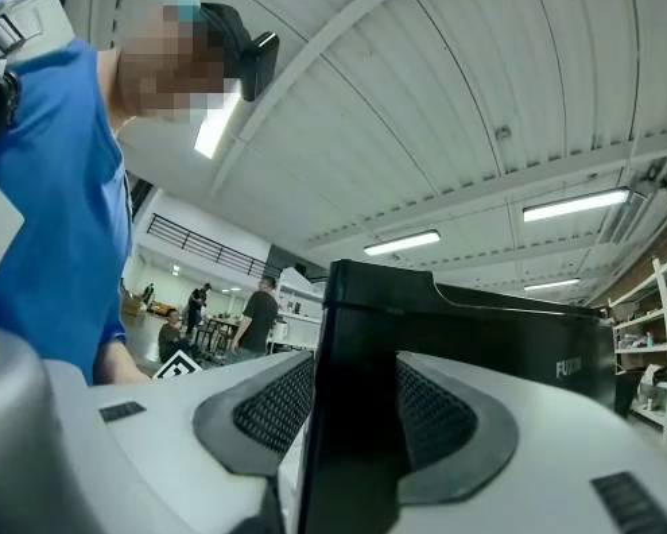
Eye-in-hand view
Q: What distance is pixel (387, 122) from the camera at?
A) 0.99 m
B) 1.47 m
A: B)
Q: How far from the camera would you say pixel (470, 105) is?
A) 1.10 m
B) 1.54 m
C) 2.16 m
A: A)
Q: Pixel (348, 82) or pixel (481, 149): which one is nearer the camera?
A) pixel (348, 82)
B) pixel (481, 149)
A: A)
